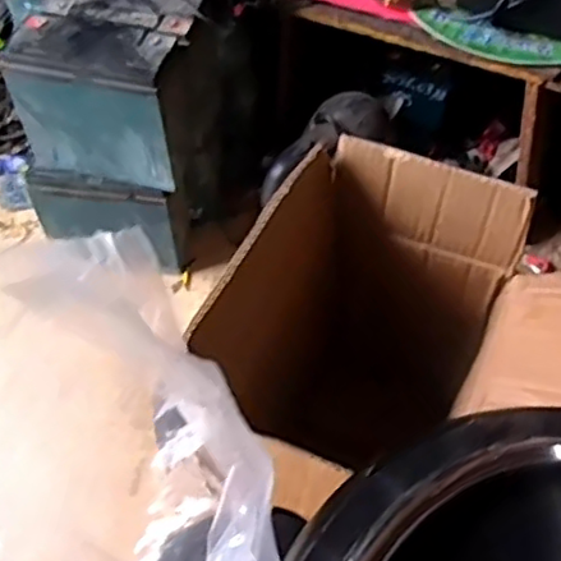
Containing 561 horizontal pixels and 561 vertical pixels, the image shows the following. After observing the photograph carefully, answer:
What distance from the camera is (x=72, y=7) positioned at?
0.833m

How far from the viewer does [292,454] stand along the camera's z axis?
0.489 meters

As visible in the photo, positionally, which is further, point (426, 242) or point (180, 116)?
point (180, 116)

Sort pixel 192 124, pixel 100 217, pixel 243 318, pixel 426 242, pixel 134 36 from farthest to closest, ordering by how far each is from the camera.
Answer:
pixel 100 217
pixel 192 124
pixel 134 36
pixel 426 242
pixel 243 318

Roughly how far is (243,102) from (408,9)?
0.865 ft

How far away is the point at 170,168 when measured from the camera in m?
0.866

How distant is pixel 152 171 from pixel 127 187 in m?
0.046

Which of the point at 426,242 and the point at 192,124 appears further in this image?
the point at 192,124

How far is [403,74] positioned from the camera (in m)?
1.013

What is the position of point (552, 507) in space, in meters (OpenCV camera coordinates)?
(0.115, 0.096, 0.327)

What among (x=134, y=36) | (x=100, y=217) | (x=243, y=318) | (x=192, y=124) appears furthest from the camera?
(x=100, y=217)

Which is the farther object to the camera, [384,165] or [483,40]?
[483,40]

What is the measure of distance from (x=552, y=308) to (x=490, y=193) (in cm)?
10.4

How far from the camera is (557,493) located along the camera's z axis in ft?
1.073

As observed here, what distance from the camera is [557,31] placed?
0.850 m

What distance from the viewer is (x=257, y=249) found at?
0.580 m

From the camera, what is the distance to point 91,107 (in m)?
0.816

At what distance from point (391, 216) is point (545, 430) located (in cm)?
32.7

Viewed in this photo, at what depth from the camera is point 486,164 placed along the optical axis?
1.055 m

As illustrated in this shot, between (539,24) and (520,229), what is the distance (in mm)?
360

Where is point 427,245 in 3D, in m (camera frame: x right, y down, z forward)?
(0.126, -0.030, 0.658)

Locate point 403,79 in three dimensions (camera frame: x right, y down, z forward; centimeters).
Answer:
(16.3, -26.7, 101.6)

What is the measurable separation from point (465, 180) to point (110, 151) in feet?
1.465
